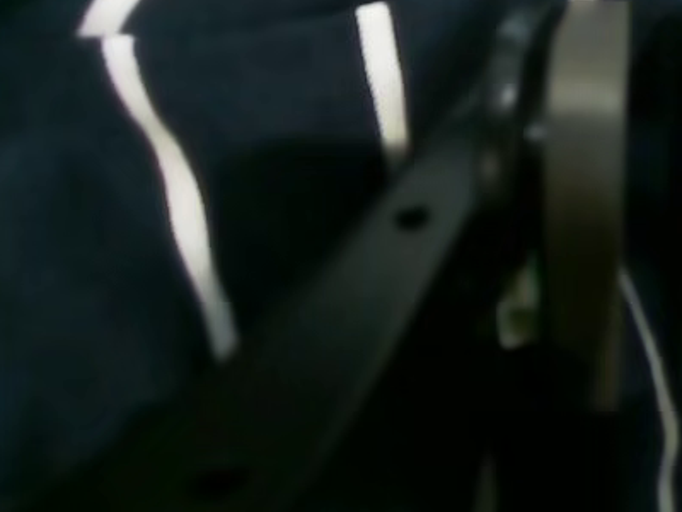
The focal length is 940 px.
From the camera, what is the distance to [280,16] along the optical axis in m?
0.115

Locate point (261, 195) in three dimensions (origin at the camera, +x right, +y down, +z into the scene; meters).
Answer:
(-0.008, -0.007, 0.115)

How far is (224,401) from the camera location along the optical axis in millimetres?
70

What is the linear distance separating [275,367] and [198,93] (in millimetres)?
52

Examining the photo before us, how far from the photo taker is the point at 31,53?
4.61 inches

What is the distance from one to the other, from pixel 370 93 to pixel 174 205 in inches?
0.99

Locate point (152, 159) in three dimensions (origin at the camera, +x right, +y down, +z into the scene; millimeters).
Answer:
(-20, -11, 116)

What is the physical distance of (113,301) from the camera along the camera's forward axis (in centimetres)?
11.8

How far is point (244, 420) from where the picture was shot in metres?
0.068

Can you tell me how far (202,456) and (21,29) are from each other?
6.9 centimetres

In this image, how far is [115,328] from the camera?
0.389 ft

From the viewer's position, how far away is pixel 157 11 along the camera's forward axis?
0.116 m

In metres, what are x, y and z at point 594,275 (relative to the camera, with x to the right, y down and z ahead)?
(0.026, 0.002, 0.094)

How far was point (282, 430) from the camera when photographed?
0.219ft

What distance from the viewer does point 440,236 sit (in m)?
0.083
